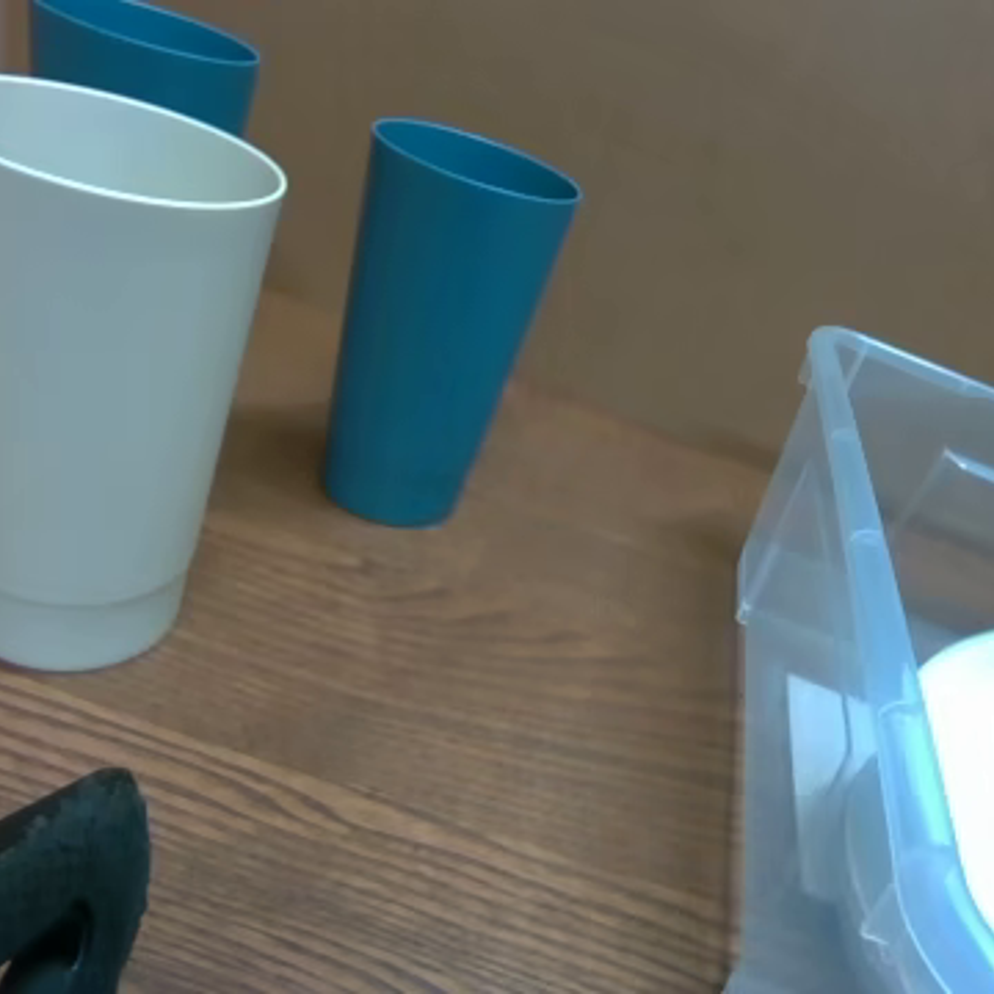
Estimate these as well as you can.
Question: Grasp planning: width of the blue cup located at 470,205?
a. 7.3 cm b. 4.1 cm
Answer: a

Question: Could you figure out which of the container located at 962,520 and the blue cup located at 470,205 is farther away?
a. the container b. the blue cup
Answer: a

Question: how big is the blue cup located at 470,205 lengthwise
a. 18.0 cm b. 37.8 cm
Answer: a

